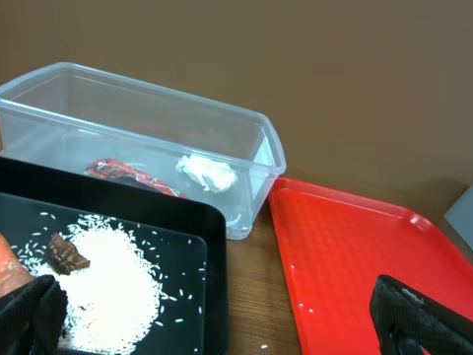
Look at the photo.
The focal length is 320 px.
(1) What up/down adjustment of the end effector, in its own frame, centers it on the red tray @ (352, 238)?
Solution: Down: 20.3 cm.
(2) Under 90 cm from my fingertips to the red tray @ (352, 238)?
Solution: Yes.
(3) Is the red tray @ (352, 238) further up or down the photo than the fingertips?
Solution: Up.
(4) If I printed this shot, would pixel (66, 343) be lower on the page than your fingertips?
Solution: Yes.
